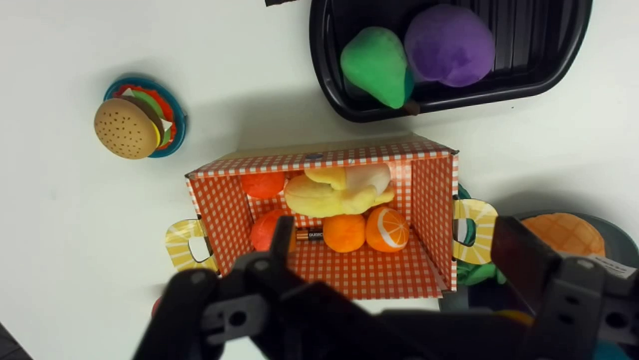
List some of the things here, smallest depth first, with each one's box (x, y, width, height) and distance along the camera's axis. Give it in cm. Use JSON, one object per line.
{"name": "purple plush fruit", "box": [404, 4, 91, 83], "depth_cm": 32.0}
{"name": "green plush pear", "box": [340, 26, 74, 83], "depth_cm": 33.9}
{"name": "black tray", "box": [310, 0, 282, 122], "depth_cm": 37.4}
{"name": "toy hamburger", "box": [94, 78, 92, 81], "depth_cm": 38.3}
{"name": "yellow plush banana", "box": [284, 164, 110, 54], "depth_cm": 41.3}
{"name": "red checkered box", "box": [186, 134, 272, 165], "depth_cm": 41.3}
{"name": "red toy fruit", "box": [241, 172, 44, 26], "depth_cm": 41.4}
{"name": "blue round bowl", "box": [104, 77, 82, 81], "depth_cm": 43.2}
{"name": "orange fruit toy", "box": [365, 206, 44, 46], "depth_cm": 43.7}
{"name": "orange fruit toy", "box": [322, 214, 43, 38], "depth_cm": 44.8}

